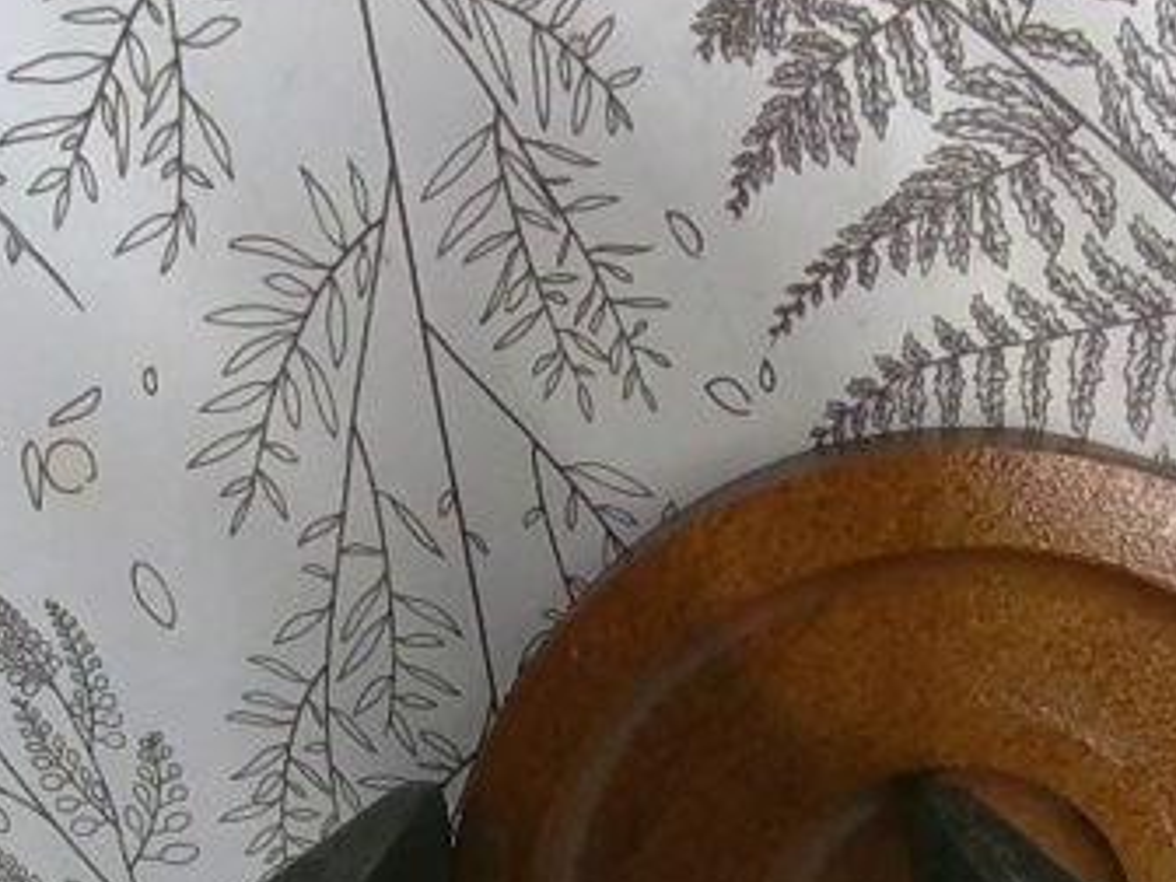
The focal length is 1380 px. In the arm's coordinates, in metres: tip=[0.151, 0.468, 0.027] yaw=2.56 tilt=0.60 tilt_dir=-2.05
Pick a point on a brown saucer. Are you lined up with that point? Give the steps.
Brown saucer: pixel (824, 799)
Where the gripper would land if lowered straight down: (678, 814)
Offset right in the picture ≈ 0.016 m
Offset up in the picture ≈ 0.002 m
Picture right, in the arm's axes = (cos(yaw), sin(yaw)) = (cos(2.56), sin(2.56)) = (-0.836, 0.549)
Picture up, in the arm's axes = (-sin(yaw), cos(yaw)) = (-0.549, -0.836)
Move = offset right × picture right + offset up × picture up = 0.016 × (-0.836, 0.549) + 0.002 × (-0.549, -0.836) = (-0.014, 0.007) m
New position = tip + move = (0.151, 0.468) + (-0.014, 0.007) = (0.137, 0.475) m
Length of the move = √((-0.014)² + 0.007²) = 0.016 m
Lined up (within 0.02 m)? 0.016 < 0.02, so yes
